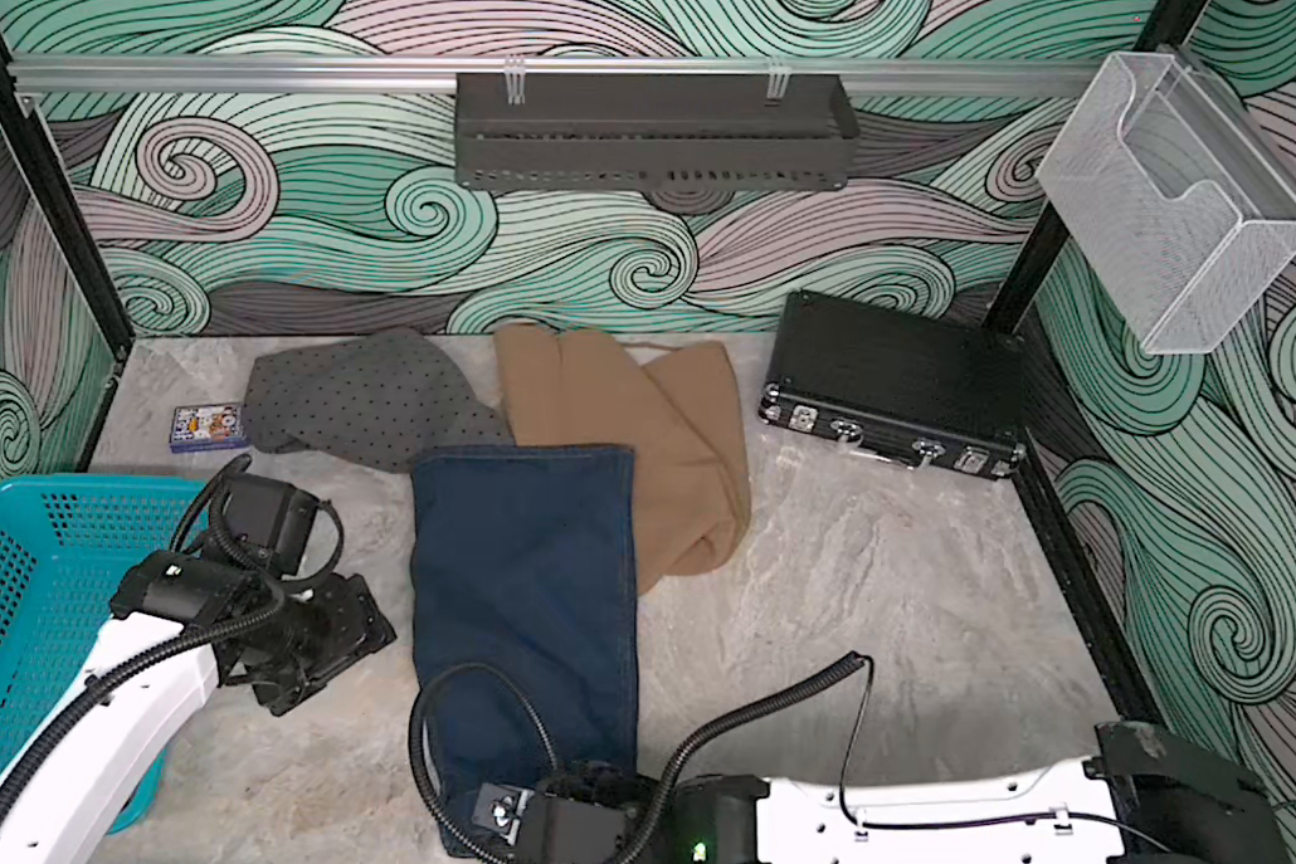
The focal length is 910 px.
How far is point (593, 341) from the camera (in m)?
1.22
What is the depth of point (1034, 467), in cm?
117.1
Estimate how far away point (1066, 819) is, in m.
0.44
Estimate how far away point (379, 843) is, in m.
0.83
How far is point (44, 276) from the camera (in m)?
1.09
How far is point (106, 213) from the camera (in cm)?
113.0
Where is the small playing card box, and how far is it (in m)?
(191, 428), 1.115 m
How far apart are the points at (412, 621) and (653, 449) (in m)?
0.34
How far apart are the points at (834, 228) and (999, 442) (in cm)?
32.5
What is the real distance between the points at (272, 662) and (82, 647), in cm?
39.6
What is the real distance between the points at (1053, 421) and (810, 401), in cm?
33.1
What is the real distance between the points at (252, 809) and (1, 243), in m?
0.66
